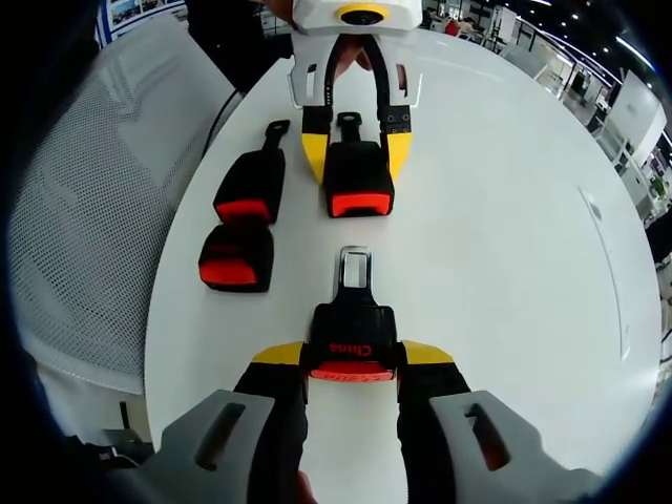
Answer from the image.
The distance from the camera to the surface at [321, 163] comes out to 16.3 centimeters.
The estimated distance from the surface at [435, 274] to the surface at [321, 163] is 12.1 centimeters.
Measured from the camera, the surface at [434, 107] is 26.4 centimeters away.
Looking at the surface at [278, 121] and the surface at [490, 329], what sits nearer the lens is the surface at [490, 329].
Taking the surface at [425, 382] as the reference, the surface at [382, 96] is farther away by 6.5 centimeters.
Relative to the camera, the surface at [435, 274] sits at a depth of 15.4 centimeters.
